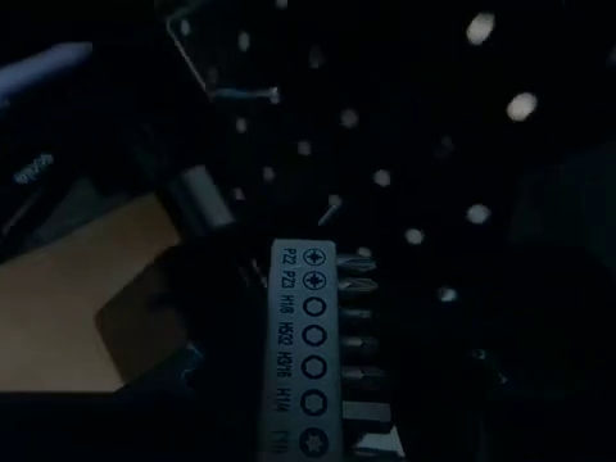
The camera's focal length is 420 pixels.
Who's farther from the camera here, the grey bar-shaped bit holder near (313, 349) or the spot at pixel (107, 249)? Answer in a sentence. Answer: Ranking the grey bar-shaped bit holder near (313, 349) and the spot at pixel (107, 249) by depth, the farther comes out as the spot at pixel (107, 249).
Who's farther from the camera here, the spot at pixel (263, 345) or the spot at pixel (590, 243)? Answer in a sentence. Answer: Ranking the spot at pixel (263, 345) and the spot at pixel (590, 243) by depth, the farther comes out as the spot at pixel (590, 243).
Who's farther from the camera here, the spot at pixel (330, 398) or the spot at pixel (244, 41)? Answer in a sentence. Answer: Ranking the spot at pixel (330, 398) and the spot at pixel (244, 41) by depth, the farther comes out as the spot at pixel (244, 41).
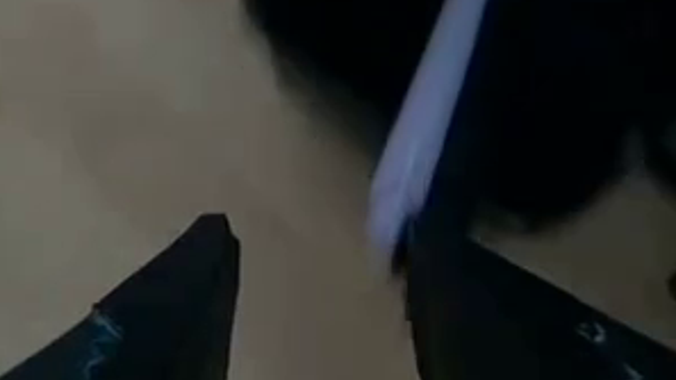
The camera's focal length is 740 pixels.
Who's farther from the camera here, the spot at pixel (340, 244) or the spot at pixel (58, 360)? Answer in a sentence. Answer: Ranking the spot at pixel (340, 244) and the spot at pixel (58, 360) by depth, the farther comes out as the spot at pixel (340, 244).
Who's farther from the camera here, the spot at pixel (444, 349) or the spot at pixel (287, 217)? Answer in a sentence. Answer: Ranking the spot at pixel (444, 349) and the spot at pixel (287, 217) by depth, the farther comes out as the spot at pixel (287, 217).
